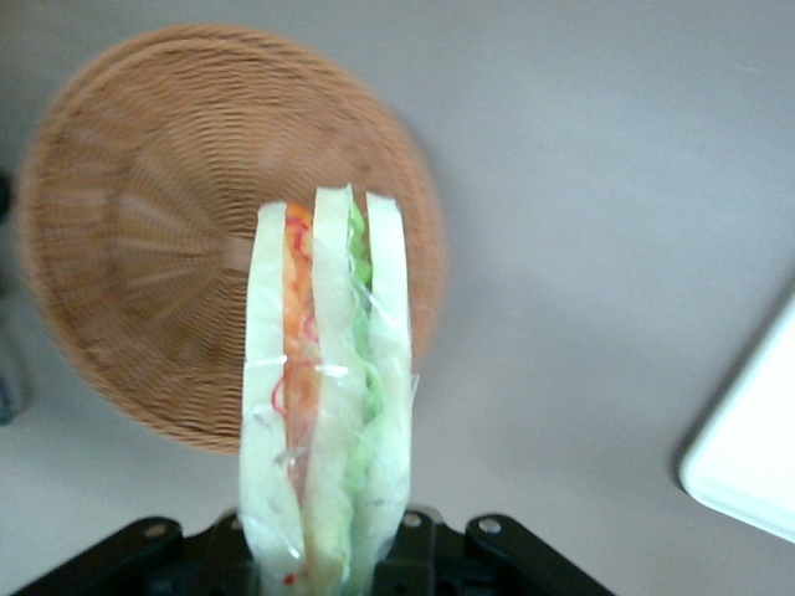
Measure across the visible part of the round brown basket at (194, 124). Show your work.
True span ~ 27.8 cm
Edges: (43, 314), (404, 133)
Apparent span = sqrt((404 - 43)**2 + (314 - 133)**2) = 404 px
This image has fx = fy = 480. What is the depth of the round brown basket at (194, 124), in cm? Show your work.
Depth = focal length * true span / apparent span = 480 * 27.8 / 404 = 33.0 cm
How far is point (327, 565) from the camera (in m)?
0.096
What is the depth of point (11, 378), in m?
0.413
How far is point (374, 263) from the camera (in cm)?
11.5
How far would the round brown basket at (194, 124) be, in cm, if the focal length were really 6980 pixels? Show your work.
Depth = focal length * true span / apparent span = 6980 * 27.8 / 404 = 480.3 cm
